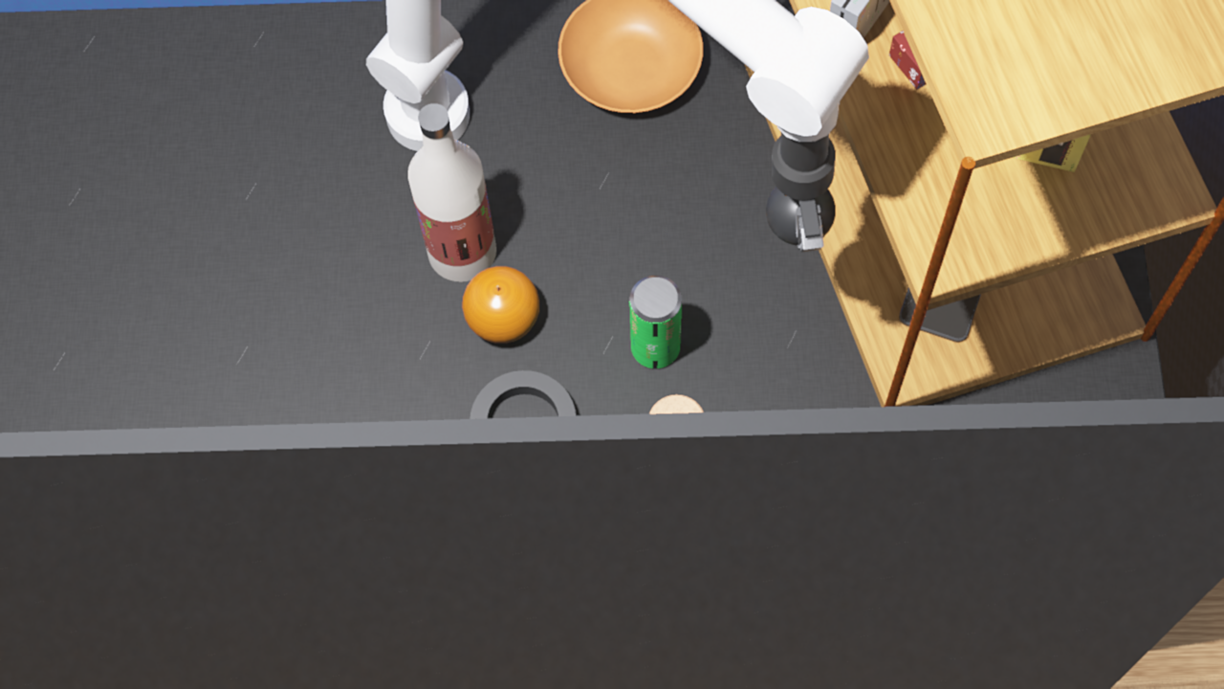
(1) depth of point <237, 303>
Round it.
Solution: 2.1 metres
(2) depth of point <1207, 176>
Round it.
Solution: 2.3 metres
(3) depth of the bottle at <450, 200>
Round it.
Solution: 1.9 metres
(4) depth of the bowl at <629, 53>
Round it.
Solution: 2.2 metres
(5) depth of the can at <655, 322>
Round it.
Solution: 2.0 metres
